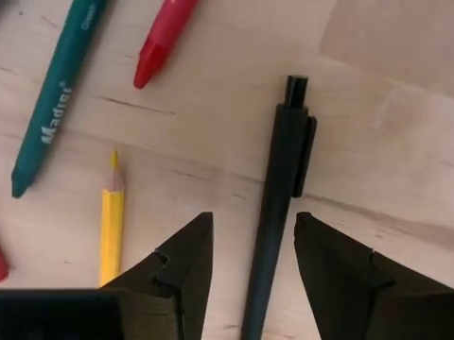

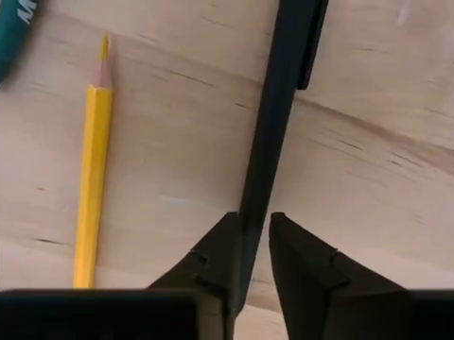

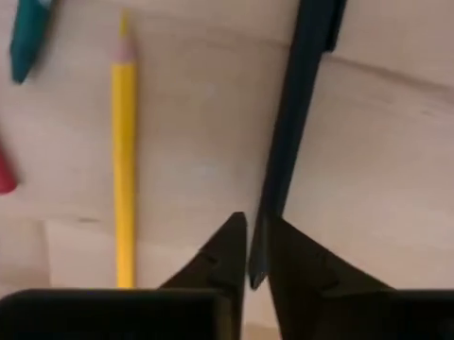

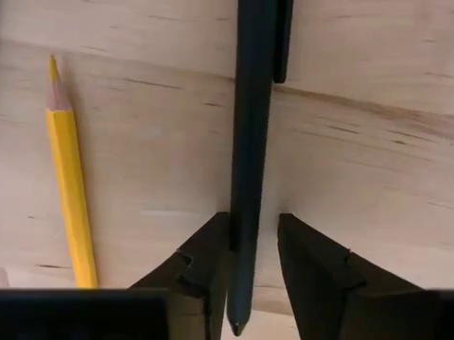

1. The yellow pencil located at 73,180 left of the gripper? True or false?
True
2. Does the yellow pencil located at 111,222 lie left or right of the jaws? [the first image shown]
Left
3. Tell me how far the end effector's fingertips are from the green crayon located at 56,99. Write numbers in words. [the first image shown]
Seventy-eight millimetres
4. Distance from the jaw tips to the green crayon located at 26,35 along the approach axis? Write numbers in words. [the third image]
Six millimetres
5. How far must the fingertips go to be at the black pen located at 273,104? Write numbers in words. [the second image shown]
Forty-two millimetres
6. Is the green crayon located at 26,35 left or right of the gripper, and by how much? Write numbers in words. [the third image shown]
Seventy-two millimetres left
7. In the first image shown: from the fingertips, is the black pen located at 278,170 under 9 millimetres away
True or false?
False
